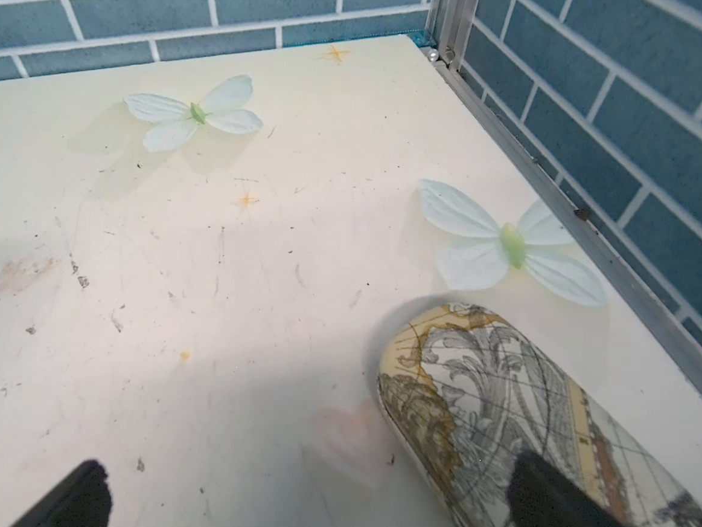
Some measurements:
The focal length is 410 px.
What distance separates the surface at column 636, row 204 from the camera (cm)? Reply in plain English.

About 30 centimetres from the camera.

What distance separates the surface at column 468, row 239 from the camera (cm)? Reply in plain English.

About 25 centimetres from the camera.

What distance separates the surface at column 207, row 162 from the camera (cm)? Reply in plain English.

About 27 centimetres from the camera.

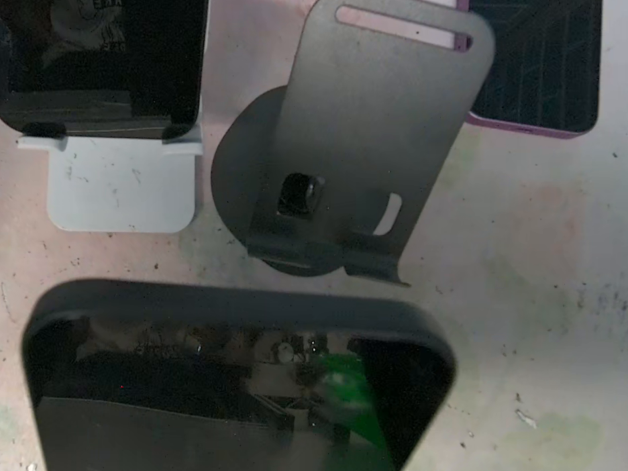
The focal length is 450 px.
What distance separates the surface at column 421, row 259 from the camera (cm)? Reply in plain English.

About 23 centimetres from the camera.

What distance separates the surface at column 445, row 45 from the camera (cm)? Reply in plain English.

About 17 centimetres from the camera.

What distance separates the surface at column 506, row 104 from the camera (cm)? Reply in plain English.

About 26 centimetres from the camera.

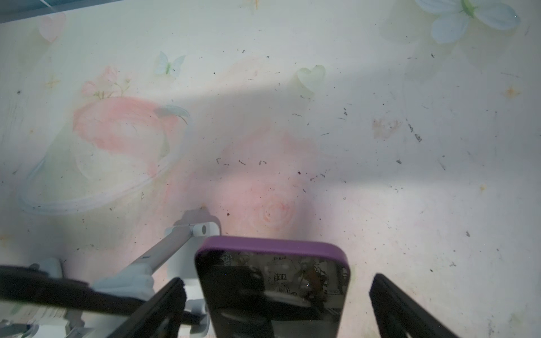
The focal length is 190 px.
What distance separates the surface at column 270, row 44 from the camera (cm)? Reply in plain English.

About 25 centimetres from the camera.

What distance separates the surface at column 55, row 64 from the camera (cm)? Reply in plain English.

About 29 centimetres from the camera.

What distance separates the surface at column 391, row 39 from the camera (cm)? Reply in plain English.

About 23 centimetres from the camera.

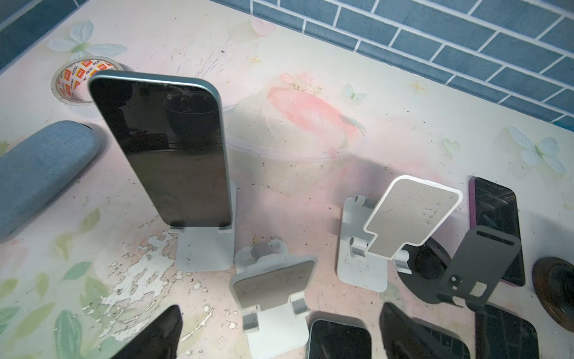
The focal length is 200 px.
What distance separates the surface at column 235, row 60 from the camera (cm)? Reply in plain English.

About 38 centimetres from the camera.

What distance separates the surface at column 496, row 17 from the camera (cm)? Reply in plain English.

About 35 centimetres from the camera.

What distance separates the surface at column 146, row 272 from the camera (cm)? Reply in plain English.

About 24 centimetres from the camera.

